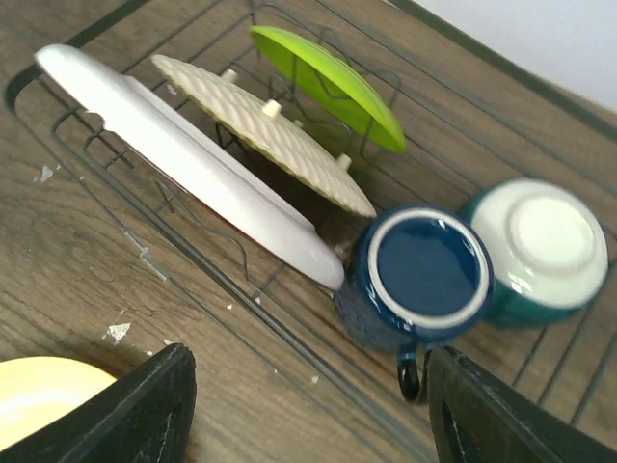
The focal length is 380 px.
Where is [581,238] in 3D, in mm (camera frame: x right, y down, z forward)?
(183, 5, 247)

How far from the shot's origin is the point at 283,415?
0.924 feet

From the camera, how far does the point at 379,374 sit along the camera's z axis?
0.29 meters

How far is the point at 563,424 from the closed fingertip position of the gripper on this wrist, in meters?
0.05

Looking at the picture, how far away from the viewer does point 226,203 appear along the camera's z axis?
0.448ft

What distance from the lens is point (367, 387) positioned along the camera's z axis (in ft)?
0.96

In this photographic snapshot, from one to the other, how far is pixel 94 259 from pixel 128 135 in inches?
8.87

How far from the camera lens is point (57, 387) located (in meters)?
0.27

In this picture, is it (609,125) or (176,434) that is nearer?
(176,434)

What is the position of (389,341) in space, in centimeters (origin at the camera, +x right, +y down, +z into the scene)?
(5.1, 6.8, 23.2)

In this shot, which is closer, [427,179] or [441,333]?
[441,333]

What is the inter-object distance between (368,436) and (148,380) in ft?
0.83

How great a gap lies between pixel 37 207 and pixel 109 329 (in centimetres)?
13.1

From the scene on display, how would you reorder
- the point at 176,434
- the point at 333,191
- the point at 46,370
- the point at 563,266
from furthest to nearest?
the point at 46,370 → the point at 563,266 → the point at 333,191 → the point at 176,434

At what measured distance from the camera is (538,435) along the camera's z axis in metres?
0.06

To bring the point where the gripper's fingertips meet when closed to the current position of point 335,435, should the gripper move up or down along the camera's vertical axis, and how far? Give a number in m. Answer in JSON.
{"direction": "down", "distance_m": 0.118}

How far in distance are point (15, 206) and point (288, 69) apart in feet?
0.87

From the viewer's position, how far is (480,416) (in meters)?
0.07

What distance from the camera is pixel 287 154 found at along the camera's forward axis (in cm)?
19.1

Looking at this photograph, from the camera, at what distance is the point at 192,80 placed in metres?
0.20

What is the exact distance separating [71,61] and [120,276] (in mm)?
207

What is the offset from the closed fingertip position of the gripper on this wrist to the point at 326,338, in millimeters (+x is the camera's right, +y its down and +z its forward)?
(14, 51, 207)

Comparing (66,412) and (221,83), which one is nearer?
(221,83)

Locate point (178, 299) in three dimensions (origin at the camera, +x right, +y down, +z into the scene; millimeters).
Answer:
(-105, 56, 307)

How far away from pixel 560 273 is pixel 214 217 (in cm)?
26.5

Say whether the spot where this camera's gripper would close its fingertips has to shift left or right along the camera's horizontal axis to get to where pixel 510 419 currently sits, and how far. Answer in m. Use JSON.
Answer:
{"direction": "right", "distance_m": 0.032}

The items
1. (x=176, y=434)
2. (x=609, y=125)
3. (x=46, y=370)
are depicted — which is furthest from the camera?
(x=609, y=125)
